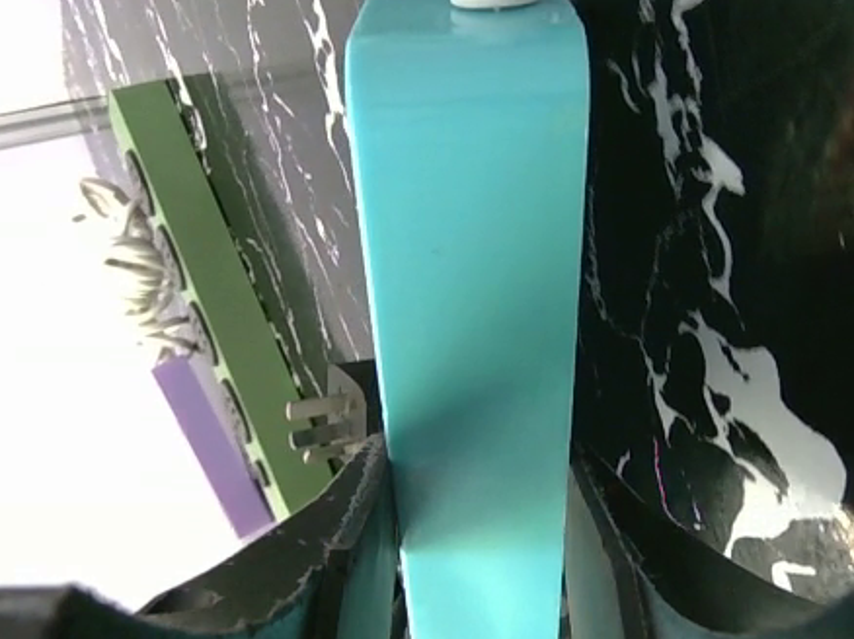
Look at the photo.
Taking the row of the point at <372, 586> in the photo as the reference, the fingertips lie above it.
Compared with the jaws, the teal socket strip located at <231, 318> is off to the left.
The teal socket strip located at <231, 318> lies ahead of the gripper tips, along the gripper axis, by 18.5 cm.
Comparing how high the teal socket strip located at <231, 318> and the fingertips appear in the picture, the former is higher.
